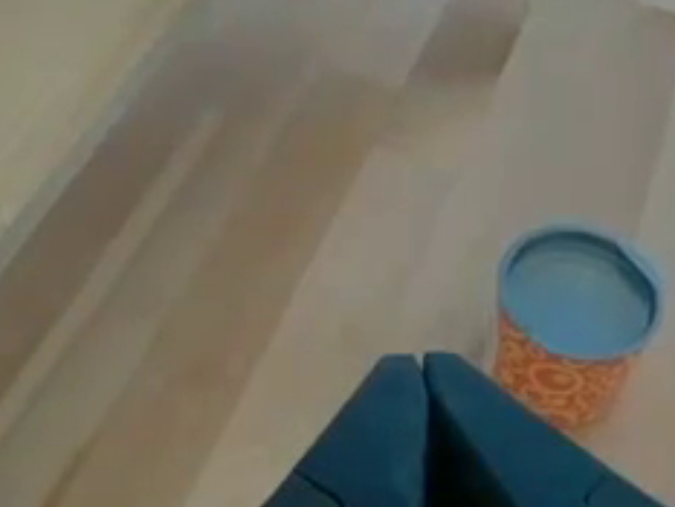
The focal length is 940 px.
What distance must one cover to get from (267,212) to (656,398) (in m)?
0.201

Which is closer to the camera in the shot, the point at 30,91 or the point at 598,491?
the point at 598,491

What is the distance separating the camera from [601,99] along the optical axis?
518 mm

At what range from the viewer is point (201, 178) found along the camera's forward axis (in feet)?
1.573

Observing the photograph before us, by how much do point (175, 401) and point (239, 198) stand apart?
0.115 metres

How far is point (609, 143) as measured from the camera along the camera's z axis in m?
0.500

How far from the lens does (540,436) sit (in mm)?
84

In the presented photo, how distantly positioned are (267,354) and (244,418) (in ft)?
0.106

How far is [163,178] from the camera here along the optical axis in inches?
18.85

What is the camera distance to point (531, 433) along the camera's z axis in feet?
0.275

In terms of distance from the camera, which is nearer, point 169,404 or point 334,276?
point 169,404

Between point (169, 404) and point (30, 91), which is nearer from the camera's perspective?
point (30, 91)

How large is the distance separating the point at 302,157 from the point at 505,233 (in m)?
0.111

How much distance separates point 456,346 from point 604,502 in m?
0.356

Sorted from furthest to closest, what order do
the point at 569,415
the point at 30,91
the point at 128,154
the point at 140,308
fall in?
the point at 128,154 → the point at 140,308 → the point at 569,415 → the point at 30,91

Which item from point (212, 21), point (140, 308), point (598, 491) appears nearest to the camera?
point (598, 491)

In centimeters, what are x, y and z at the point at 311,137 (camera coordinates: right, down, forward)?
(-1.4, -6.2, 49.8)

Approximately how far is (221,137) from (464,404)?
1.376 ft

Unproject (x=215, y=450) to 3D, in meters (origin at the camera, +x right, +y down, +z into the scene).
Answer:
(-0.051, 0.082, 0.393)

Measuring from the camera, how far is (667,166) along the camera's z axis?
19.32 inches

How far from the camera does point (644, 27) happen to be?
555 mm

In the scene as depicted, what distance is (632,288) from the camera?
38.2 cm

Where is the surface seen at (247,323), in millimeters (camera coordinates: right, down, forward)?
(-41, 32, 429)
